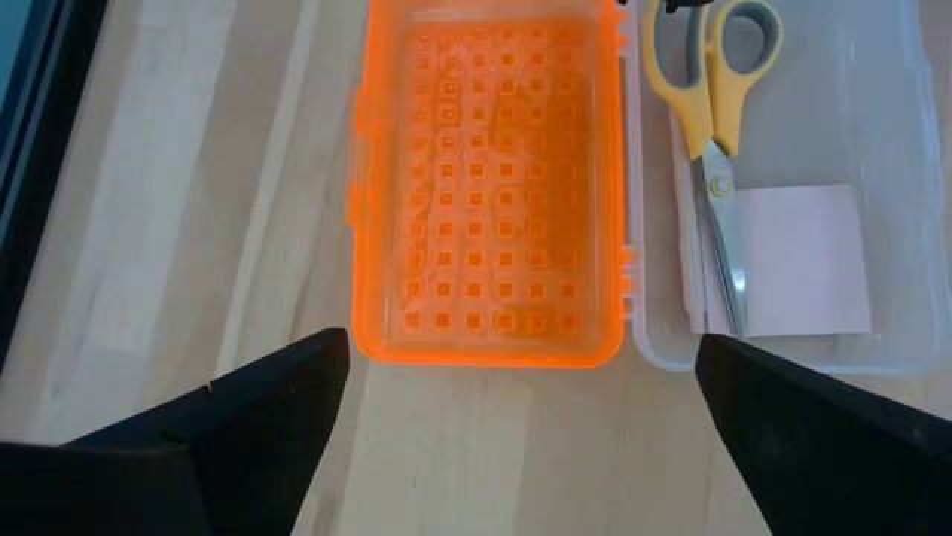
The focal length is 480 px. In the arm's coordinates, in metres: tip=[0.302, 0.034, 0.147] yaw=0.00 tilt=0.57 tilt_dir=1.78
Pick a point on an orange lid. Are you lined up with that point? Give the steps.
Orange lid: pixel (491, 177)
Going straight down, the gripper lands at: (538, 366)
Offset right in the picture ≈ -0.024 m
Offset up in the picture ≈ 0.106 m
Picture right, in the arm's axes = (cos(yaw), sin(yaw)) = (cos(0.00), sin(0.00)) = (1.000, 0.000)
Picture up, in the arm's axes = (-sin(yaw), cos(yaw)) = (0.000, 1.000)
Move = offset right × picture right + offset up × picture up = -0.024 × (1.000, 0.000) + 0.106 × (0.000, 1.000) = (-0.024, 0.106) m
New position = tip + move = (0.302, 0.034) + (-0.024, 0.106) = (0.278, 0.140) m
Length of the move = √((-0.024)² + 0.106²) = 0.109 m
Lined up (within 0.02 m)? 0.109 ≥ 0.02, so no
